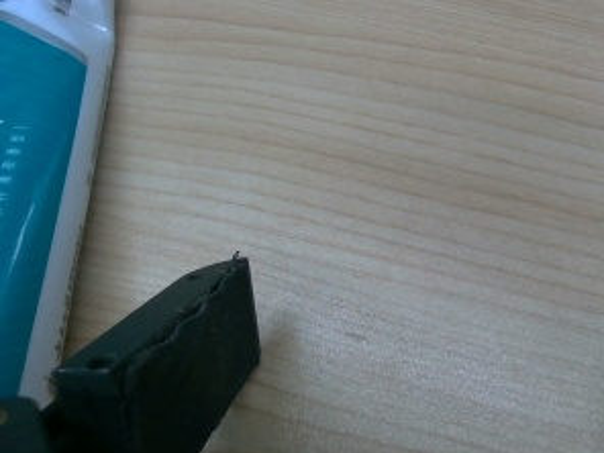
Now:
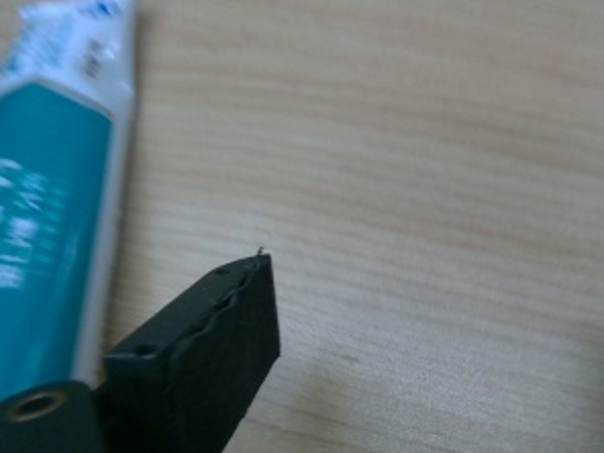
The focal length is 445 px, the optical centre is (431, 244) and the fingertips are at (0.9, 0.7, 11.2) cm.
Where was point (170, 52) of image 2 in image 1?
out of view
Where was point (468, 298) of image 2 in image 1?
[492, 270]
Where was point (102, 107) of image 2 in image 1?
[74, 49]
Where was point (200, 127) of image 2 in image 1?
[189, 78]
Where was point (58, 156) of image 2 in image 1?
[20, 101]
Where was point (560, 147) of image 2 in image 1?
[594, 105]
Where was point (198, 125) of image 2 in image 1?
[187, 76]
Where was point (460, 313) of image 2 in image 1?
[483, 286]
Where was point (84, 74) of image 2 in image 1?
[53, 10]
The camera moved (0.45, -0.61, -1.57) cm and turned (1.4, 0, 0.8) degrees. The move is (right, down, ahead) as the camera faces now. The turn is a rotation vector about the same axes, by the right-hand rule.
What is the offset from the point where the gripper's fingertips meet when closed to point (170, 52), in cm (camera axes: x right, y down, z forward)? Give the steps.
In image 1: out of view, so can't triangulate
Estimated depth ≈ 16.9 cm
Right of the camera = (x - centre x) · depth / focal length = (170 - 431) · 16.9 / 445 = -9.9 cm
Down from the camera = (y - centre y) · depth / focal length = (52 - 244) · 16.9 / 445 = -7.3 cm
From the fingertips = (right, down, depth) - fingertips = (-9.9, -7.3, 16.9) - (0.9, 0.7, 11.2) = (-10.8, -8.0, 5.7) cm
Between the fingers? no
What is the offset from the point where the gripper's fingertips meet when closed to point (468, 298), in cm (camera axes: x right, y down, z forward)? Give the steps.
In image 1: (492, 270)
Lens distortion: small
With the camera's turn undone = (492, 270) rotated by (-1.4, 0, -0.8) degrees = (493, 280)
Parallax in x = 493 - 468 = 25 px
Pixels from centre = 493 - 431 = 62 px
Depth = (focal length · move right - pixels from centre · move ahead) / parallax = (445 · 0.45 - 62 · (-1.57)) / 25 = (200.25 - (-97.34)) / 25 = 297.59 / 25 = 11.9 cm
Right of the camera = (x - centre x) · depth / focal length = (468 - 431) · 11.9 / 445 = 1.0 cm
Down from the camera = (y - centre y) · depth / focal length = (298 - 244) · 11.9 / 445 = 1.4 cm
From the fingertips = (right, down, depth) - fingertips = (1.0, 1.4, 11.9) - (0.9, 0.7, 11.2) = (0.1, 0.7, 0.7) cm
Between the fingers? yes
